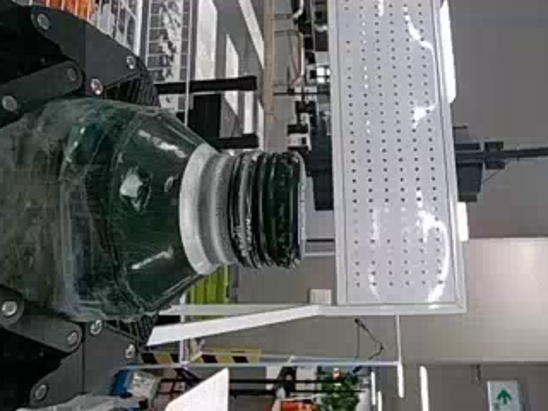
Query: Find which of the spot at pixel (444, 268) and the spot at pixel (374, 375) lies farther from the camera.
[1] the spot at pixel (374, 375)
[2] the spot at pixel (444, 268)
Result: [1] the spot at pixel (374, 375)
Query: The spot at pixel (403, 65) to the spot at pixel (444, 268), how far?
[1] 0.33 m
[2] 0.68 m
Result: [1] 0.33 m
Query: Say the depth of the spot at pixel (403, 65).
[1] 0.85 m
[2] 1.20 m
[3] 0.60 m
Result: [3] 0.60 m
Query: Looking at this photo, what's the depth of the spot at pixel (291, 36)?
[1] 4.35 m
[2] 2.44 m
[3] 7.75 m
[4] 1.37 m
Result: [3] 7.75 m
Query: Estimate how far from the lens the spot at pixel (518, 351) is.
[1] 1.00 m
[2] 1.90 m
[3] 3.62 m
Result: [2] 1.90 m
Query: Any idea how far the spot at pixel (291, 36) is from the spot at pixel (327, 278)?
[1] 4.16 m
[2] 6.88 m
Result: [2] 6.88 m
Query: What distance separates the spot at pixel (214, 28) from the camera?
[1] 4.03 m
[2] 6.17 m
[3] 2.64 m
Result: [1] 4.03 m
